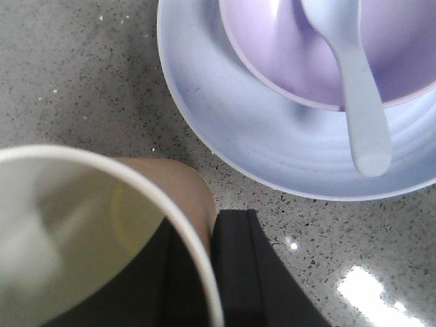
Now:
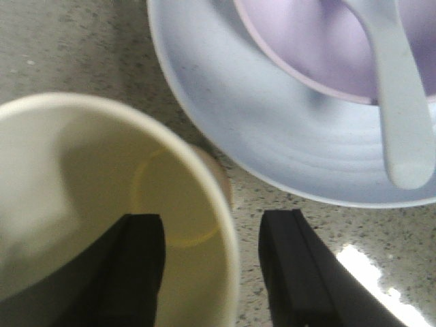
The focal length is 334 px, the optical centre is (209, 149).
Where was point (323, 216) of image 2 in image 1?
[313, 214]
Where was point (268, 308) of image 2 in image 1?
hidden
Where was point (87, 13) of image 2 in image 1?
[105, 48]
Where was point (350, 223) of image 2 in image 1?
[337, 219]
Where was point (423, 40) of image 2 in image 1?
[384, 59]
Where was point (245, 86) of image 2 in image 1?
[240, 104]
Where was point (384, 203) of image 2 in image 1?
[361, 196]
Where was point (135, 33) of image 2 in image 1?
[146, 63]
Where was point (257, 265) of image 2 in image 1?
hidden
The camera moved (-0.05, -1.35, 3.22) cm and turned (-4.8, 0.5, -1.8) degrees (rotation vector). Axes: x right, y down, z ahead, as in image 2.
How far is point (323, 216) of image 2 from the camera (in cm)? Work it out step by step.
Match in image 1: (313, 214)
Lens distortion: small
Without the rotation = (313, 214) rotated by (4.8, -0.5, 1.8) degrees = (307, 188)
Disparity in y = 188 − 216 = -28 px
Pixels from centre = 188 − 149 = 39 px
Depth = (focal length × move down − pixels from centre × move ahead) ÷ disparity = (334 × (-1.35) − 39 × 3.22) ÷ (-28) = (-450.9 − 125.58) ÷ (-28) = -576.48 ÷ (-28) = 20.6 cm
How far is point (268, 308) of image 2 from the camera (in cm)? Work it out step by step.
Match in image 1: hidden, so can't triangulate
Estimated depth ≈ 21.6 cm
